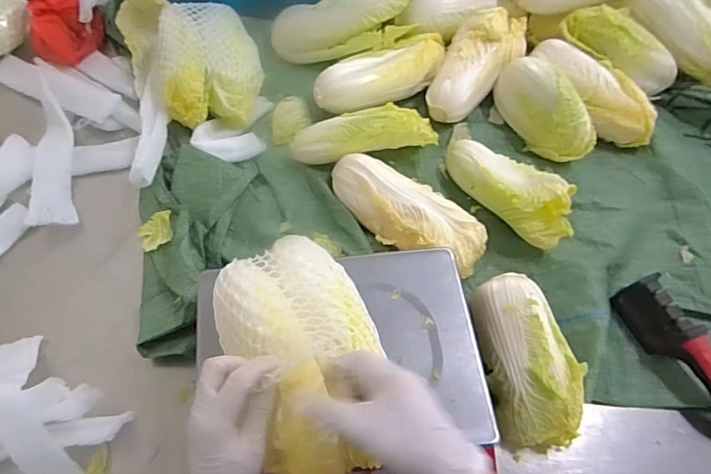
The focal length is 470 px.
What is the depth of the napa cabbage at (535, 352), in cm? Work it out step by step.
Edges: (513, 273), (555, 450)
True span ≈ 21.5 cm
Apparent span = √((555 - 513)² + (450 - 273)²) = 182 px
Distance from the camera = focal length × true span / apparent span = 470 × 21.5 / 182 = 55.5 cm
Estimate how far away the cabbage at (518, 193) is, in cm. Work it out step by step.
Edges: (445, 169), (571, 224)
True span ≈ 18.7 cm
Apparent span = √((571 - 445)² + (224 - 169)²) = 137 px
Distance from the camera = focal length × true span / apparent span = 470 × 18.7 / 137 = 64.2 cm
